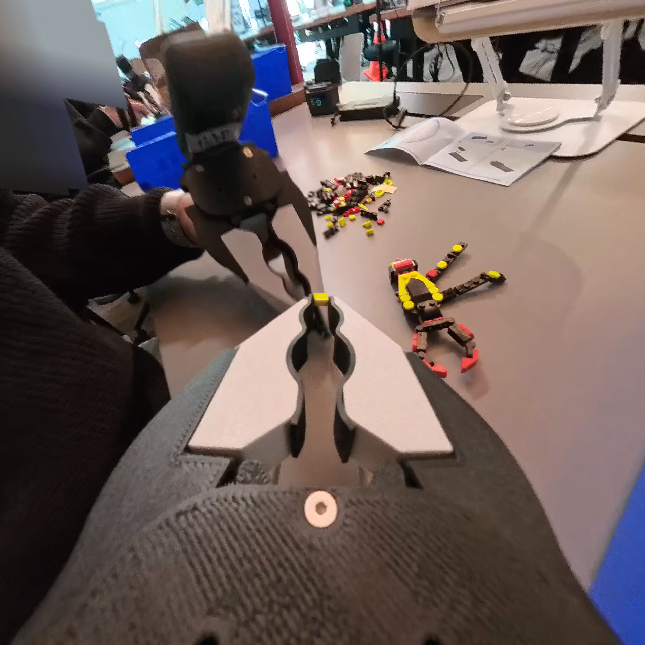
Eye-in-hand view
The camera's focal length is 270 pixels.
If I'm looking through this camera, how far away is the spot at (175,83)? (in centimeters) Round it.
14 centimeters
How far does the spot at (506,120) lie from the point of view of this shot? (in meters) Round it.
0.42 meters
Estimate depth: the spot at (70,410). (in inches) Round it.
7 inches
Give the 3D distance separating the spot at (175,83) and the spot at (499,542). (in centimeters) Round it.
21 centimeters
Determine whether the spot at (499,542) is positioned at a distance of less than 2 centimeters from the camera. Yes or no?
No
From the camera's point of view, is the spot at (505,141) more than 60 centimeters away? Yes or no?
No
